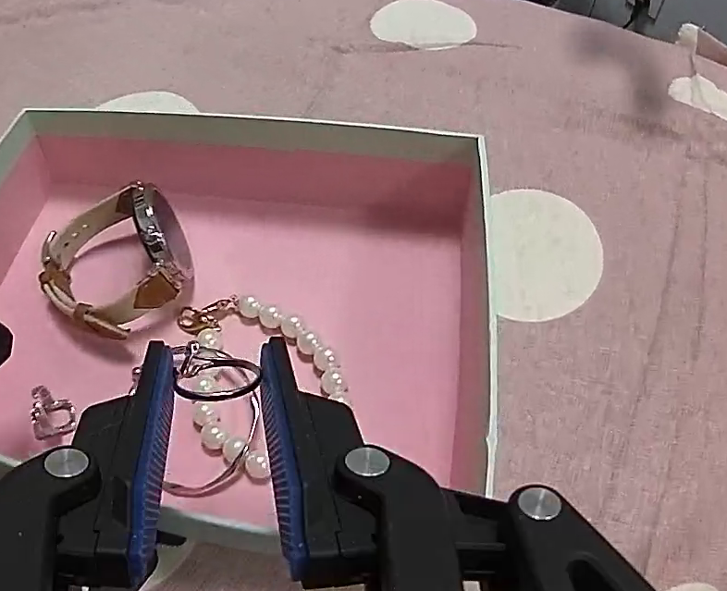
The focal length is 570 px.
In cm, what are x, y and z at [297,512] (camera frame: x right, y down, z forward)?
(-0.8, 3.2, 7.9)

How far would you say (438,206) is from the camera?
0.773 ft

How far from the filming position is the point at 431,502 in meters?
0.079

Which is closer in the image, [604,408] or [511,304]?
[604,408]

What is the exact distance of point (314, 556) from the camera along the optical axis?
0.238ft

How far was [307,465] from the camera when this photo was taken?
0.284 ft

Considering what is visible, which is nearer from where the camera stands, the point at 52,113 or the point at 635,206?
the point at 52,113

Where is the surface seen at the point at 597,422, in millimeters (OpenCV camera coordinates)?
(89, 49, 197)

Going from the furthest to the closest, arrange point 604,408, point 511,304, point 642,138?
point 642,138
point 511,304
point 604,408

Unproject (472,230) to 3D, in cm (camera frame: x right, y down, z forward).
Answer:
(4.1, -2.3, 21.1)

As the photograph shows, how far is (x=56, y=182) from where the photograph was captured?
239 millimetres

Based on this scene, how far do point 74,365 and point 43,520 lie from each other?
14.9 centimetres

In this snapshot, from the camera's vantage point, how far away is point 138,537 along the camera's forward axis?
0.229 ft

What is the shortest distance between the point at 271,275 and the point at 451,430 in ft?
0.308

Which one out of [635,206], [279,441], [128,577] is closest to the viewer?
[128,577]

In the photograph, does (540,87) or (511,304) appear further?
(540,87)

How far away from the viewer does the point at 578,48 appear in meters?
0.327

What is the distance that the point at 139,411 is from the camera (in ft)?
0.307

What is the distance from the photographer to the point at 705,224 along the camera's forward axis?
9.69 inches

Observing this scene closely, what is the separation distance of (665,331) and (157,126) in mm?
230

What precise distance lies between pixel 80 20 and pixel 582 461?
1.228 ft

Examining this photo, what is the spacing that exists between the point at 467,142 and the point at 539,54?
15.8 centimetres

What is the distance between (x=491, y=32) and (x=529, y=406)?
0.241 meters
